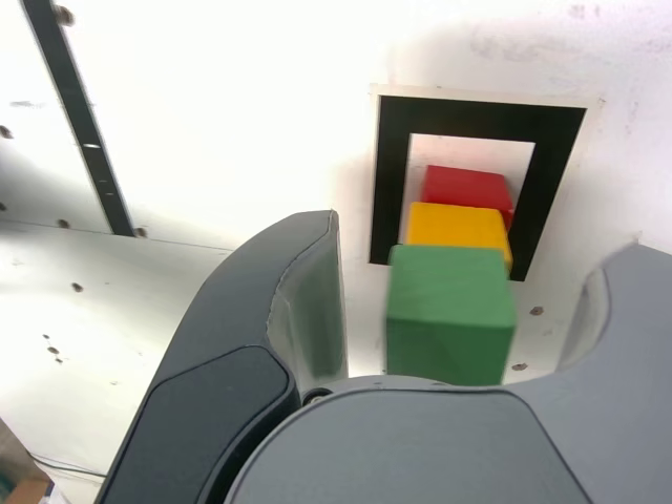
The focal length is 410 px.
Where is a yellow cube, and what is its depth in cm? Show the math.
Position in the image: (435, 225)
Opposite edges: (409, 216), (507, 241)
Size in the image = √((507 - 409)² + (241 - 216)²) = 101 px
Physical size ≈ 4.3 cm
Distance from the camera = focal length × physical size / size in the image = 410 × 4.3 / 101 = 17.5 cm
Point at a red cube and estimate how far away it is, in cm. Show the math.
Position in the image: (448, 186)
Opposite edges: (424, 176), (512, 204)
Size in the image = √((512 - 424)² + (204 - 176)²) = 92 px
Physical size ≈ 4.6 cm
Distance from the camera = focal length × physical size / size in the image = 410 × 4.6 / 92 = 20.5 cm
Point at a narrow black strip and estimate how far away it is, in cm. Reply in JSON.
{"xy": [47, 32], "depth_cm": 22.0}
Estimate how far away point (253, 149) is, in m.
0.237
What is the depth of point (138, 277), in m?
0.322
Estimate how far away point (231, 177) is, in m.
0.251
